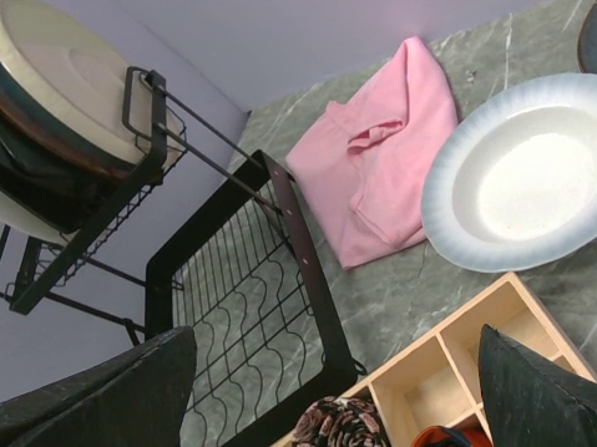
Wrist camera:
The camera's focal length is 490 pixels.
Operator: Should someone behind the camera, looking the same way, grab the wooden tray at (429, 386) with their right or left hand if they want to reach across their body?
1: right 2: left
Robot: 2
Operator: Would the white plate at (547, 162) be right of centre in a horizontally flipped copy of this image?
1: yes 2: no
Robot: 2
